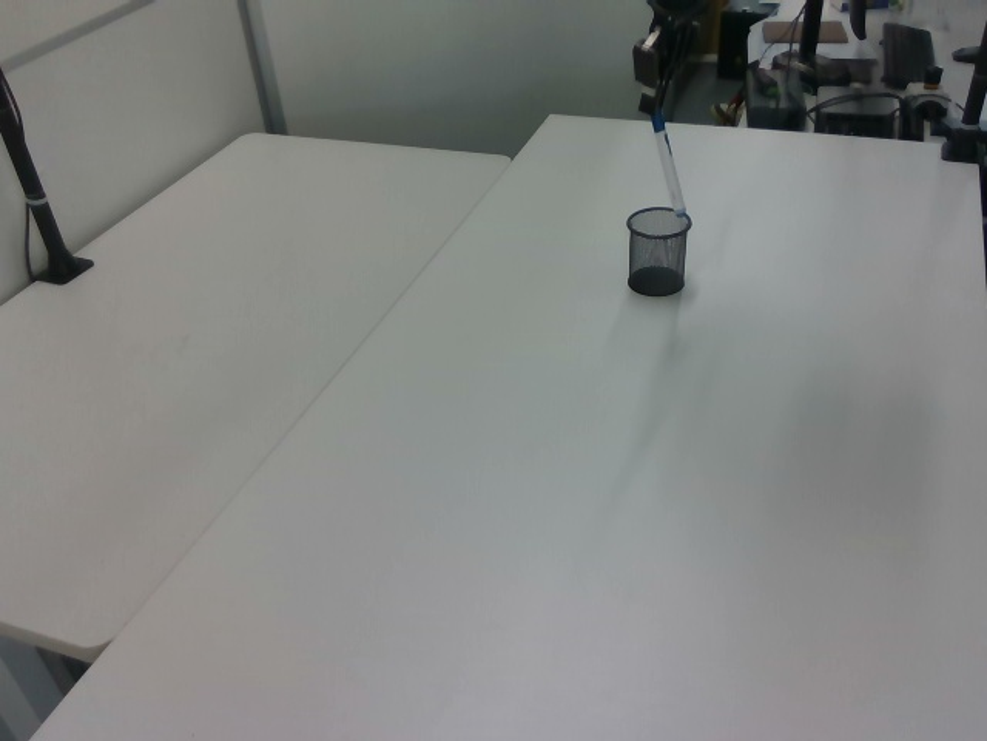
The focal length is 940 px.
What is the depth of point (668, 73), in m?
1.146
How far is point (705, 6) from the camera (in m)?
1.064
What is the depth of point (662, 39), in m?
1.076
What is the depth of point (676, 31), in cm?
108.8
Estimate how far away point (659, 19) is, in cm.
106.8
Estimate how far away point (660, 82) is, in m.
1.127
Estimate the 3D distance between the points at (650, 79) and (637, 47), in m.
0.046
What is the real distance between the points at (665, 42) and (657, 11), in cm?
3.6
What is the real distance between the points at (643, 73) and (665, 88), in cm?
5.4
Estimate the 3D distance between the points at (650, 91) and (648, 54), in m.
0.073
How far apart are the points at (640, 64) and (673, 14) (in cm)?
6.4
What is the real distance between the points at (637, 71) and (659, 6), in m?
0.076
